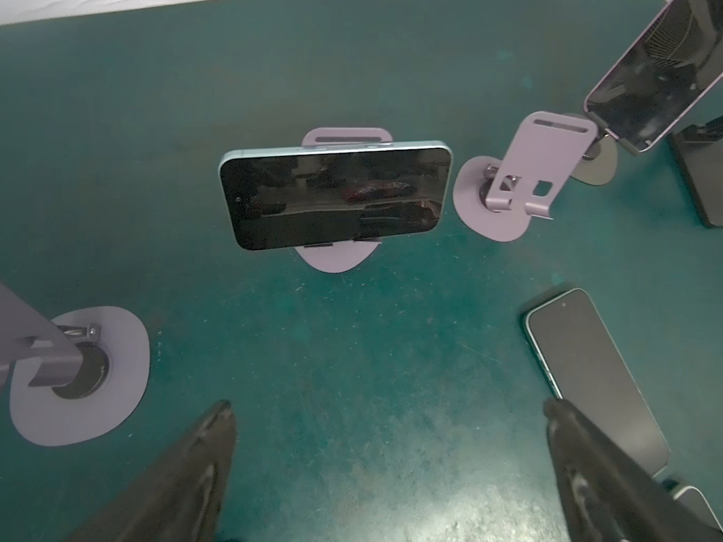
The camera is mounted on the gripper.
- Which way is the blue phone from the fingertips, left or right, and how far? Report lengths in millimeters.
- Left: 33 mm.
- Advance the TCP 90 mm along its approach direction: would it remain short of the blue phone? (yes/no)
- Yes.
